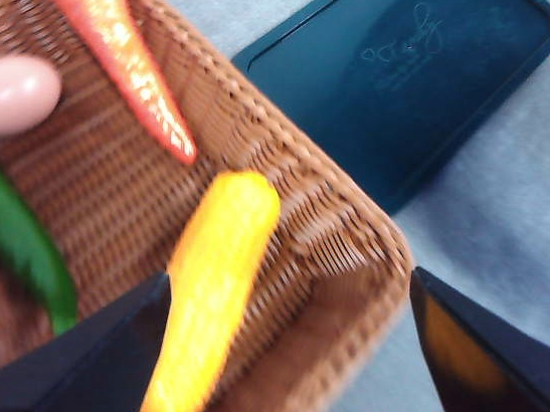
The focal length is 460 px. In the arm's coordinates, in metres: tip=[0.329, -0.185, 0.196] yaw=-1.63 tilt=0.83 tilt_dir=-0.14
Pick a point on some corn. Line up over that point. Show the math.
Corn: at (215, 282)
Going straight down, the gripper lands at: (274, 345)
Gap right in the image ~ -0.031 m
Gap up in the image ~ 0.025 m
Image right, in the arm's axes = (cos(yaw), sin(yaw)) = (cos(-1.63), sin(-1.63)) = (-0.059, -0.998)
Image up, in the arm's axes = (-sin(yaw), cos(yaw)) = (0.998, -0.059)
Move = gap right * image right + gap up * image up = -0.031 * (-0.059, -0.998) + 0.025 * (0.998, -0.059) = (0.027, 0.029) m
Goal = tip + move = (0.329, -0.185) + (0.027, 0.029) = (0.356, -0.156) m
Length of the move = sqrt(0.027**2 + 0.029**2) = 0.040 m
Already lined up (within 0.02 m)? 0.040 >= 0.02, so no
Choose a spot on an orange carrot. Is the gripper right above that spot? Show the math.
Orange carrot: at (119, 41)
Going straight down, the gripper lands at: (274, 345)
Gap right in the image ~ -0.095 m
Gap up in the image ~ 0.165 m
Image right, in the arm's axes = (cos(yaw), sin(yaw)) = (cos(-1.63), sin(-1.63)) = (-0.059, -0.998)
Image up, in the arm's axes = (-sin(yaw), cos(yaw)) = (0.998, -0.059)
Move = gap right * image right + gap up * image up = -0.095 * (-0.059, -0.998) + 0.165 * (0.998, -0.059) = (0.170, 0.085) m
Goal = tip + move = (0.329, -0.185) + (0.170, 0.085) = (0.499, -0.100) m
Length of the move = sqrt(0.170**2 + 0.085**2) = 0.190 m
Lined up (within 0.02 m)? 0.190 >= 0.02, so no
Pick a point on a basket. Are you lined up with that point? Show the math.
Basket: at (336, 233)
Going straight down, the gripper lands at: (274, 345)
Gap right in the image ~ 0.035 m
Gap up in the image ~ 0.058 m
Image right, in the arm's axes = (cos(yaw), sin(yaw)) = (cos(-1.63), sin(-1.63)) = (-0.059, -0.998)
Image up, in the arm's axes = (-sin(yaw), cos(yaw)) = (0.998, -0.059)
Move = gap right * image right + gap up * image up = 0.035 * (-0.059, -0.998) + 0.058 * (0.998, -0.059) = (0.056, -0.038) m
Goal = tip + move = (0.329, -0.185) + (0.056, -0.038) = (0.385, -0.223) m
Length of the move = sqrt(0.056**2 + (-0.038)**2) = 0.068 m
Lined up (within 0.02 m)? 0.068 >= 0.02, so no
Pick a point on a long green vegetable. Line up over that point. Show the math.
Long green vegetable: at (13, 241)
Going straight down, the gripper lands at: (274, 345)
Gap right in the image ~ -0.139 m
Gap up in the image ~ 0.049 m
Image right, in the arm's axes = (cos(yaw), sin(yaw)) = (cos(-1.63), sin(-1.63)) = (-0.059, -0.998)
Image up, in the arm's axes = (-sin(yaw), cos(yaw)) = (0.998, -0.059)
Move = gap right * image right + gap up * image up = -0.139 * (-0.059, -0.998) + 0.049 * (0.998, -0.059) = (0.057, 0.136) m
Goal = tip + move = (0.329, -0.185) + (0.057, 0.136) = (0.386, -0.049) m
Length of the move = sqrt(0.057**2 + 0.136**2) = 0.147 m
Already lined up (within 0.02 m)? 0.147 >= 0.02, so no
